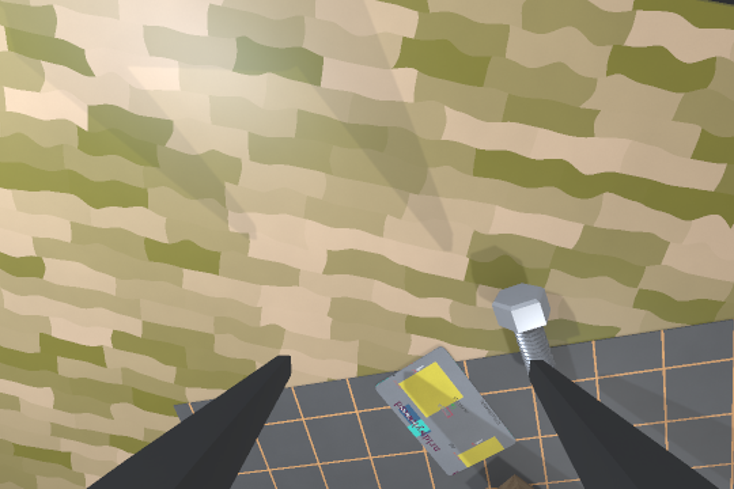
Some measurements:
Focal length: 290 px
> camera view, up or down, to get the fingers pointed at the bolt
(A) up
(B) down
A
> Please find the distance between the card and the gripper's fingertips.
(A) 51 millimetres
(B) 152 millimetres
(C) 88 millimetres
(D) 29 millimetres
C
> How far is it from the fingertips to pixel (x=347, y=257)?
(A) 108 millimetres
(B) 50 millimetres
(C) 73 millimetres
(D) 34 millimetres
C
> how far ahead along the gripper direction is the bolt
23 millimetres.
